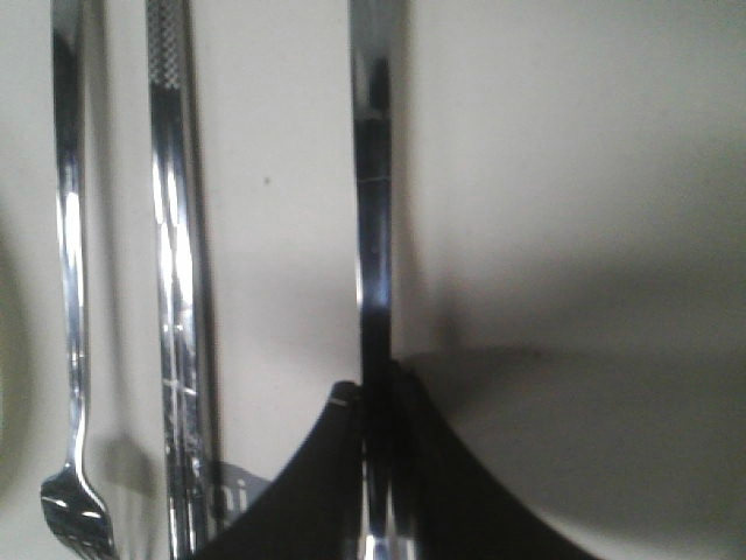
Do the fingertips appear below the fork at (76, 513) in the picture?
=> No.
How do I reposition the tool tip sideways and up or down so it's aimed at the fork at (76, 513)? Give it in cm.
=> Jog 7.8 centimetres to the left and 4.1 centimetres down.
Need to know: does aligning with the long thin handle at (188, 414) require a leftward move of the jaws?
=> Yes.
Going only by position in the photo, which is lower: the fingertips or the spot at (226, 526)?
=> The spot at (226, 526) is lower in the photo.
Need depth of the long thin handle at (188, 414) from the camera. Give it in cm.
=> 14.8 centimetres from the camera.
